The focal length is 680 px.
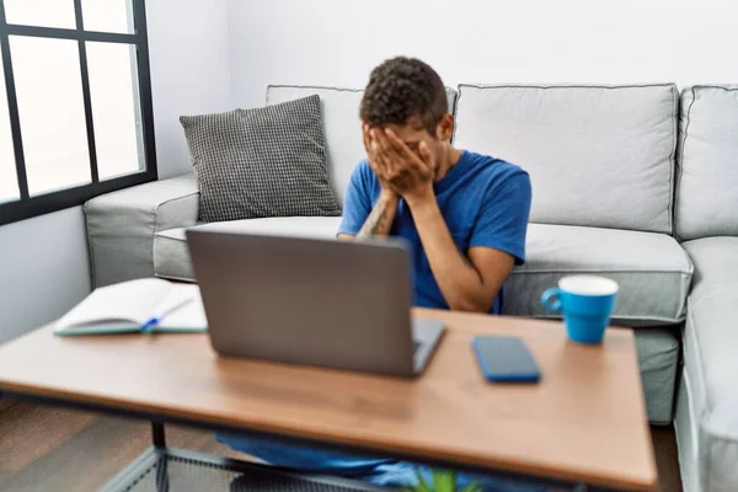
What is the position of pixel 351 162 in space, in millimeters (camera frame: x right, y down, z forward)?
(-65, -304, 2486)

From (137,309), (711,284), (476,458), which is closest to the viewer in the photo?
(476,458)

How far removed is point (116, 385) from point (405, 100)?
65 cm

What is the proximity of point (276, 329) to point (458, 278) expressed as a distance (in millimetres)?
453

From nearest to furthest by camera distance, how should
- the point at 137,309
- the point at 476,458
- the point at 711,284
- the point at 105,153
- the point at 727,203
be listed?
the point at 476,458
the point at 137,309
the point at 711,284
the point at 727,203
the point at 105,153

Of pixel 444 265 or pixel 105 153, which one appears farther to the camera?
pixel 105 153

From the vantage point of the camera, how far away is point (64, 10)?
2277mm

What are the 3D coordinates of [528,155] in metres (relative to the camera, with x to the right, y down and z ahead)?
(0.52, -0.30, 2.24)

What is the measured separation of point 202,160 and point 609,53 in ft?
5.08

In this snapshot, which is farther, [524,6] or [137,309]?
[524,6]

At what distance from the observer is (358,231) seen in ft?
4.76

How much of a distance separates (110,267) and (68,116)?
0.54m

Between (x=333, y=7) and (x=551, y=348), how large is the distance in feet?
7.31

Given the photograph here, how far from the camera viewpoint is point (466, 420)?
78 centimetres

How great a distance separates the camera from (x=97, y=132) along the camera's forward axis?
246 cm

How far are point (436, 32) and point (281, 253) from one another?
2.10m

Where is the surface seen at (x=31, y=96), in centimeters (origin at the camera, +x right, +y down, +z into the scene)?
(-107, -47, 215)

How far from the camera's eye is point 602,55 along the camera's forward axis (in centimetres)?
254

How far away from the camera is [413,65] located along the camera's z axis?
3.97 ft

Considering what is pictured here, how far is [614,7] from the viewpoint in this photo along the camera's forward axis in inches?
97.7

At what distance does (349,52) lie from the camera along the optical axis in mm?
2852

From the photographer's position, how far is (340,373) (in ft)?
2.96

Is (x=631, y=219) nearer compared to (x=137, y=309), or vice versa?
(x=137, y=309)
